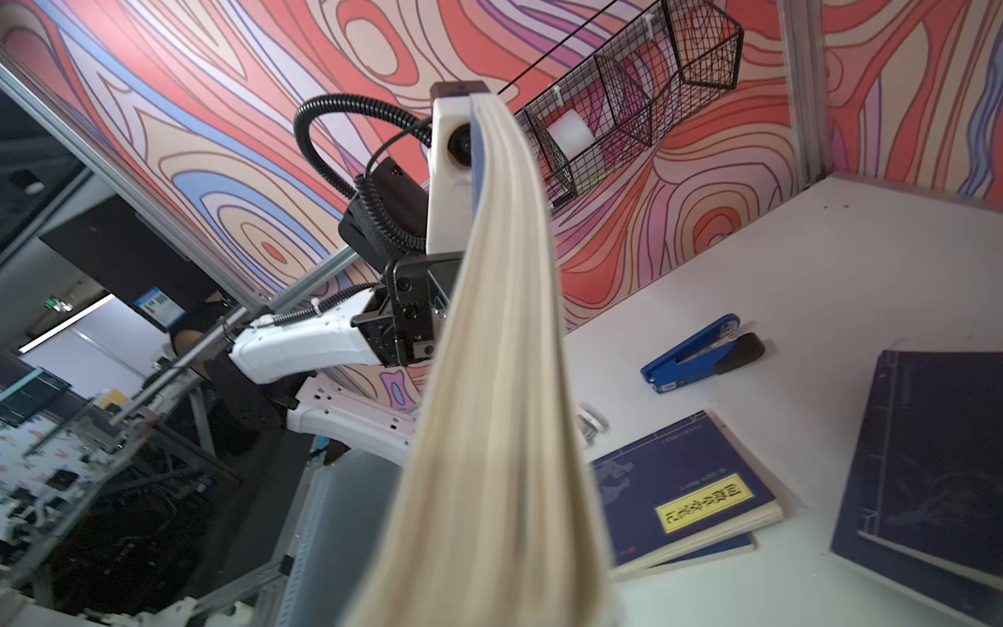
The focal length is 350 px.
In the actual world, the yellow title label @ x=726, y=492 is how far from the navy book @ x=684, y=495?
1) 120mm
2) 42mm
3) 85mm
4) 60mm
2) 42mm
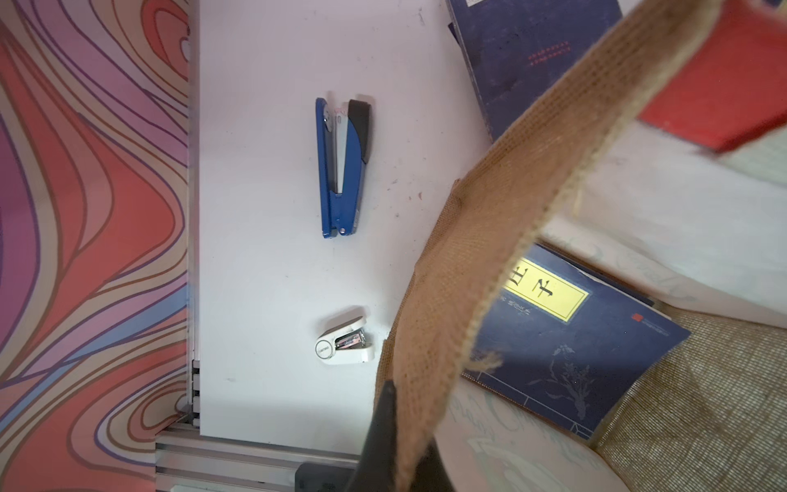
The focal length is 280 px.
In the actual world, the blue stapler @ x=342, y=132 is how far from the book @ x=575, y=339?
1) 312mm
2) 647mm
1) 312mm
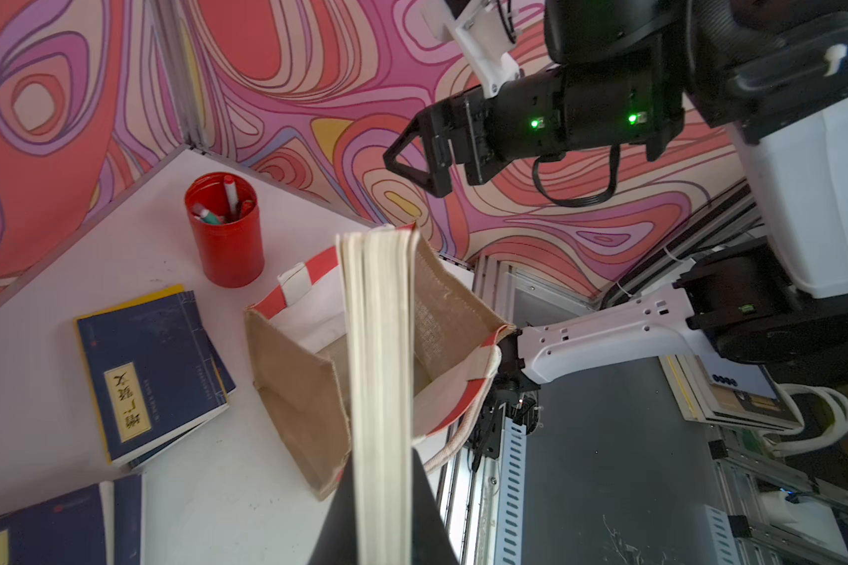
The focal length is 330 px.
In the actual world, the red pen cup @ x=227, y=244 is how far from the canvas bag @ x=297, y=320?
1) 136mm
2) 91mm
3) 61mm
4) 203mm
4) 203mm
